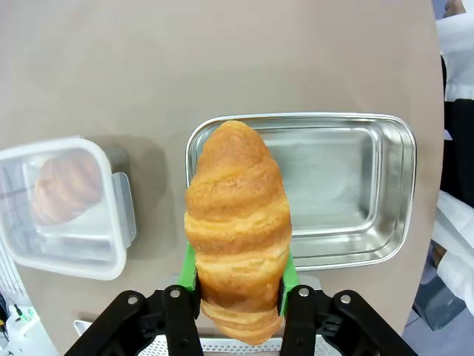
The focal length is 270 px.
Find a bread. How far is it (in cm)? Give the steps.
Pixel: (237, 215)
Endpoints: (185, 232), (291, 232)
Size in pixels = 291 - 185 = 106 px
Real size ~ 4.7 cm
Depth = focal length * real size / size in pixels = 270 * 4.7 / 106 = 12.0 cm
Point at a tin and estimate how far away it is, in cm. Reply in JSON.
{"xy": [348, 193], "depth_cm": 25.0}
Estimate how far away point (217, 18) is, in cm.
22.1
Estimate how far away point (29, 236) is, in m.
0.262
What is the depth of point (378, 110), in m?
0.231
